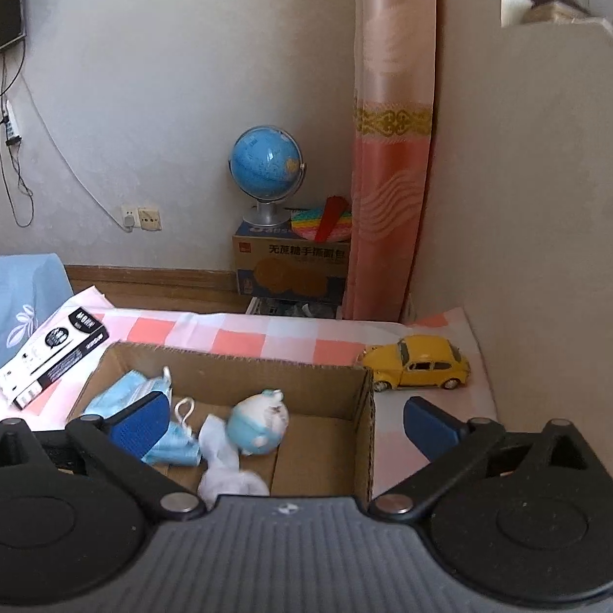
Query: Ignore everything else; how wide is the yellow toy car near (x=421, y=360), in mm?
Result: ~49 mm
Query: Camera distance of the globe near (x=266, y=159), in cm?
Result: ~87.6 cm
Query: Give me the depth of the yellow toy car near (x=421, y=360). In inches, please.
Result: ~12.7 in
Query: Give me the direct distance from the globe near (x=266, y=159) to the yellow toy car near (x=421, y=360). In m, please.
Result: ~0.727 m
